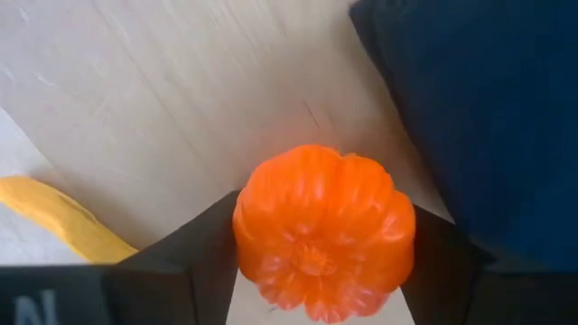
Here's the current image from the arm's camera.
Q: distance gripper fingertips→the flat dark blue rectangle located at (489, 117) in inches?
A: 2.4 inches.
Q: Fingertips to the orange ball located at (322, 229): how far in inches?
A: 1.5 inches.
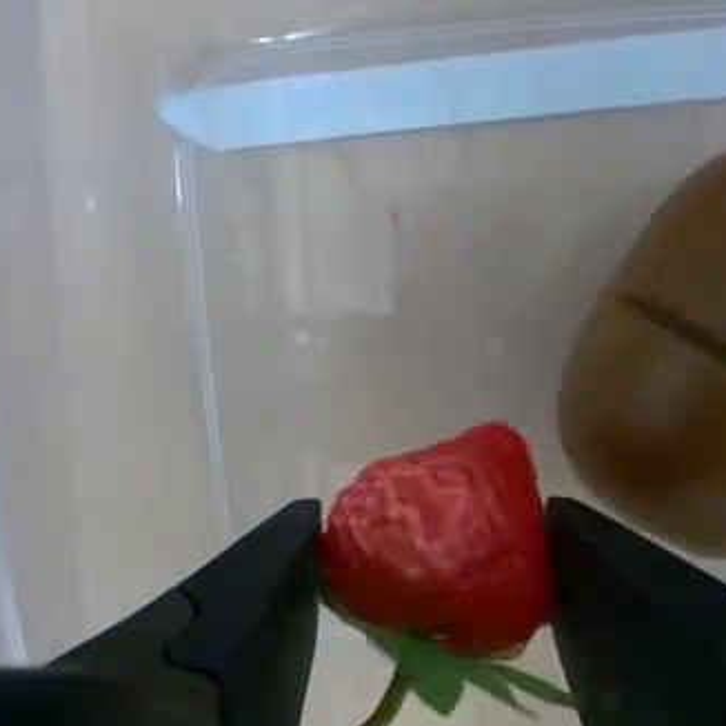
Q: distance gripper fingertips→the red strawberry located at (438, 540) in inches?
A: 0.7 inches.
